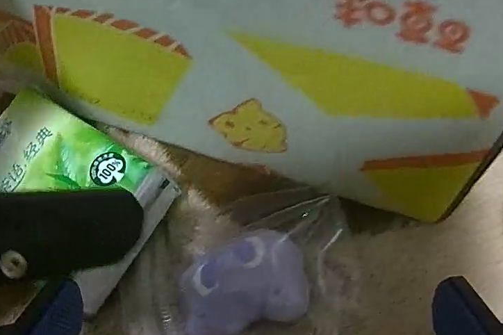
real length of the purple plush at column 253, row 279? 1.6 inches
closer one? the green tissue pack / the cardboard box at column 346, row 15 the cardboard box
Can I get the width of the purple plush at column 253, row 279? 1.0 inches
